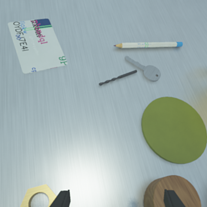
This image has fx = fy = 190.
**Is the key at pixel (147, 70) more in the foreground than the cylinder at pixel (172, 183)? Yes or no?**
No.

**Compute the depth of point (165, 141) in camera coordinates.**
21.7 cm.

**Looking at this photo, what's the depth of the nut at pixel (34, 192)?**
16.5 cm.

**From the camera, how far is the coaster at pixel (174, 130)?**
22.5 cm.

